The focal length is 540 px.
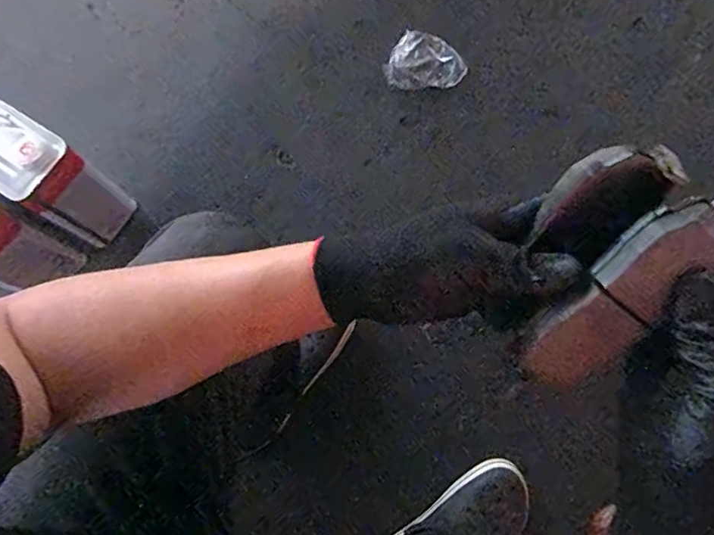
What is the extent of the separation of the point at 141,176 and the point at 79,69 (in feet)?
1.11

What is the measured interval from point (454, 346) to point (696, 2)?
1082 millimetres

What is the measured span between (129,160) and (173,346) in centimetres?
89.7

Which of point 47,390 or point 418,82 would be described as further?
point 418,82

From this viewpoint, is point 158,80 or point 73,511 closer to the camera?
point 73,511

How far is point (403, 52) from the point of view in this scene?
1.03 metres

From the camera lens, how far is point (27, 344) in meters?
0.34

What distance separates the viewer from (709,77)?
1.09m

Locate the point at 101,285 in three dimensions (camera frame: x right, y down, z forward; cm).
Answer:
(-16.1, 1.1, 34.7)

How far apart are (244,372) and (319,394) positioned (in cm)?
6.6

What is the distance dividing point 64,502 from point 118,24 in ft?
3.76

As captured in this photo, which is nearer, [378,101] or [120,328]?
[120,328]

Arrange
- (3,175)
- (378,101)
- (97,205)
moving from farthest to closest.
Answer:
1. (378,101)
2. (97,205)
3. (3,175)

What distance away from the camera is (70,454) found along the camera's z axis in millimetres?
368

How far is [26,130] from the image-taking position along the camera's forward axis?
771 mm

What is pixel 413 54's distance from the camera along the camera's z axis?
1.03 meters

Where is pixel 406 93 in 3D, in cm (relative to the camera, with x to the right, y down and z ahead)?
(9.6, -33.6, 103.1)

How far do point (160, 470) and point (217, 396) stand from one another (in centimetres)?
6.4

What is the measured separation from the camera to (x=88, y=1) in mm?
1142

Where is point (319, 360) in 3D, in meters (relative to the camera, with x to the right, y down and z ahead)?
(-0.030, 0.075, 0.435)

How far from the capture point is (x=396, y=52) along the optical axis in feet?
3.38

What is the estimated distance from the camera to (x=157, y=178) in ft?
3.72

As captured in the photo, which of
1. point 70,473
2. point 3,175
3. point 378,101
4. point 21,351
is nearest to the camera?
point 21,351
